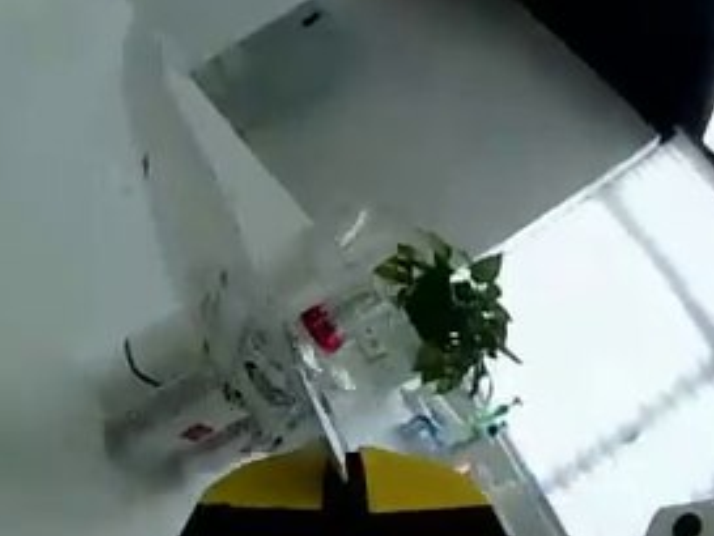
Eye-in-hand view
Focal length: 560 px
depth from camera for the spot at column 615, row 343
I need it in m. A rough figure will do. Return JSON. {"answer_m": 2.4}
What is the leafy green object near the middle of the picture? A plant
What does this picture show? A tilted, blurry view past a yellow and black gripper shows clear plastic packaging with red markings and a green leafy plant beside a bright window-like area.
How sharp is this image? It is blurry and hazy, with little fine detail visible.
